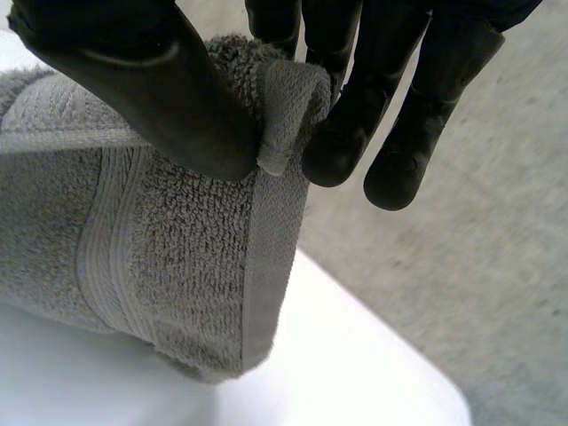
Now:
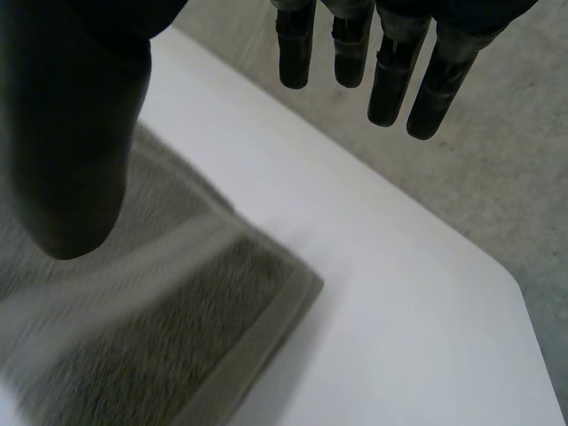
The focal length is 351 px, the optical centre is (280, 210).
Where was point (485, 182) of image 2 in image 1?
[436, 302]
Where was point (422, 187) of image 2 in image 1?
[379, 301]
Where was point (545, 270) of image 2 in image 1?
[494, 392]
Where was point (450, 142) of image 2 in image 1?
[404, 262]
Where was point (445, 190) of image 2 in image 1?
[401, 305]
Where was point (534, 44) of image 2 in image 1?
[472, 188]
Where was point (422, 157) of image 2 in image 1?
[379, 273]
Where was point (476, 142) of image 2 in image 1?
[427, 265]
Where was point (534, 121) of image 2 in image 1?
[476, 252]
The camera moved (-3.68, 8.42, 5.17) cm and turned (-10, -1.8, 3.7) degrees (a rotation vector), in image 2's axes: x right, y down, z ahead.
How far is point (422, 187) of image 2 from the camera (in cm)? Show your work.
Same point in image 1: (379, 301)
Lens distortion: small
Without the rotation = (379, 301) rotated by (10, 1.8, -3.7) degrees = (392, 232)
Disparity in y = 232 − 187 = 45 px
Pixels from centre = 232 − 210 = 22 px
Depth = (focal length × move down − pixels from centre × move ahead) / disparity = (351 × 8.42 − 22 × 5.17) / 45 = (2955.42 − 113.74) / 45 = 2841.68 / 45 = 63.1 cm
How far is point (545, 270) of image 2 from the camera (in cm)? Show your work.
Same point in image 1: (494, 392)
Lens distortion: small
Without the rotation = (494, 392) rotated by (10, 1.8, -3.7) degrees = (503, 309)
Disparity in x = 503 − 545 = -42 px
Pixels from centre = 503 − 280 = 223 px
Depth = (focal length × move right − pixels from centre × move ahead) / disparity = (351 × (-3.68) − 223 × 5.17) / (-42) = (-1291.68 − 1152.91) / (-42) = -2444.59 / (-42) = 58.2 cm
